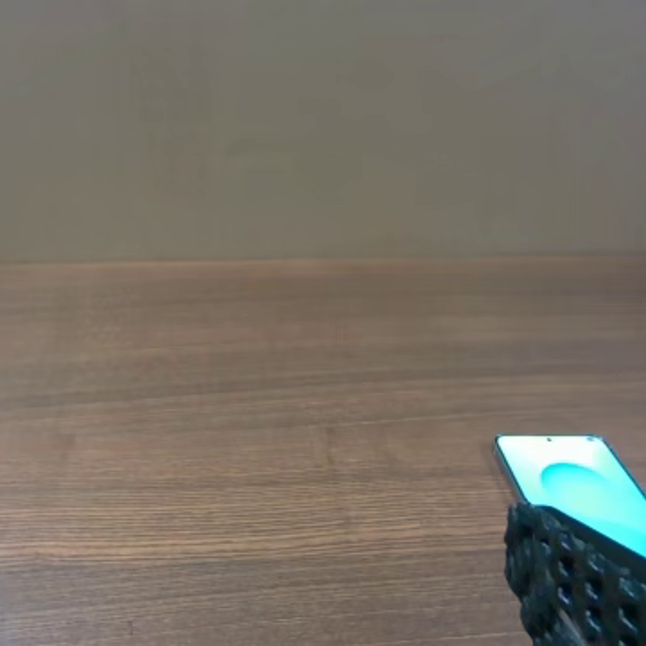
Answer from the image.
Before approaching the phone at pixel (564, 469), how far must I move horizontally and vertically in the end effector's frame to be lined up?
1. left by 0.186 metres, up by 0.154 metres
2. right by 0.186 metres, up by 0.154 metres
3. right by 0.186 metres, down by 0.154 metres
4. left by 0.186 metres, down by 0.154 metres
3
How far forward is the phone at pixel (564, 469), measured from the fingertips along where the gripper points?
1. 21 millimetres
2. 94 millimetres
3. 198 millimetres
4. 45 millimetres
3
